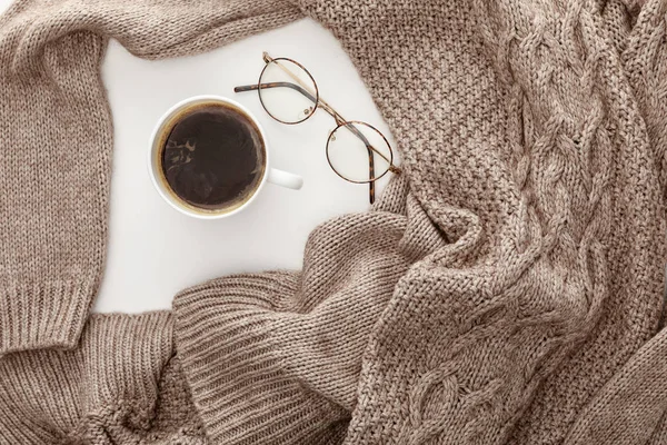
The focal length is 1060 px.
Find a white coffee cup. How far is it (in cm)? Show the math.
Pixel: (197, 210)
Endpoints: (149, 146), (301, 185)
Span in pixels = √((301 - 149)² + (185 - 146)²) = 157 px
Actual span ≈ 11.4 cm
Distance = focal length × actual span / span in pixels = 1060 × 11.4 / 157 = 77.0 cm
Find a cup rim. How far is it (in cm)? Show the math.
Pixel: (153, 148)
Endpoints: (199, 95), (208, 218)
Span in pixels = √((208 - 199)² + (218 - 95)²) = 123 px
Actual span ≈ 8.9 cm
Distance = focal length × actual span / span in pixels = 1060 × 8.9 / 123 = 76.7 cm
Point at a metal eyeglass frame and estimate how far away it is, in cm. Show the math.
Pixel: (331, 111)
Endpoints: (262, 58), (398, 174)
Span in pixels = √((398 - 262)² + (174 - 58)²) = 179 px
Actual span ≈ 13.6 cm
Distance = focal length × actual span / span in pixels = 1060 × 13.6 / 179 = 80.5 cm
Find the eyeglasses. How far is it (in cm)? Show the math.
Pixel: (342, 141)
Endpoints: (262, 57), (398, 172)
Span in pixels = √((398 - 262)² + (172 - 57)²) = 178 px
Actual span ≈ 13.6 cm
Distance = focal length × actual span / span in pixels = 1060 × 13.6 / 178 = 81.0 cm
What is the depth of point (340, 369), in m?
0.784
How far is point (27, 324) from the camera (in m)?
0.824
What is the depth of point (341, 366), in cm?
78.4
